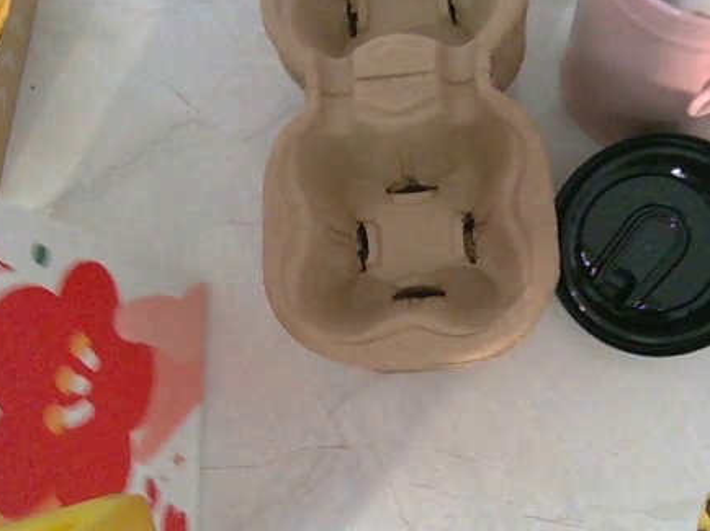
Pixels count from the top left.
**Question:** If the gripper and the round black plastic lid were listed in the camera's left-to-right order, would the round black plastic lid come first?
**Answer:** no

**Question:** Counting the moulded brown pulp cup carrier and the round black plastic lid, how many lie further right in the image than the round black plastic lid: none or one?
**Answer:** none

